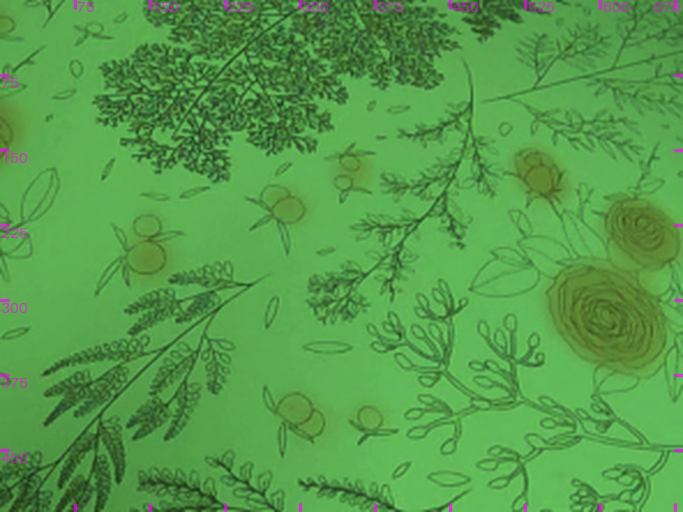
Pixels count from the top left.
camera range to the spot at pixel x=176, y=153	27.5 cm
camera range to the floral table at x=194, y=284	25.0 cm
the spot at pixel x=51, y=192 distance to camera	25.4 cm
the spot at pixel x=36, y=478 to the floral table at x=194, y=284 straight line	7.0 cm
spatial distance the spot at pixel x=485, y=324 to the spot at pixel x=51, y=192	13.3 cm
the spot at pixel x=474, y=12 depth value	35.4 cm
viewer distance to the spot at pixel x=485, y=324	27.1 cm
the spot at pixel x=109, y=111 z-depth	27.7 cm
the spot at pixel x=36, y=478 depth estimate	20.7 cm
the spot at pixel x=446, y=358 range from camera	26.0 cm
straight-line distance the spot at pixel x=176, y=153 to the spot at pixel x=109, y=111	2.6 cm
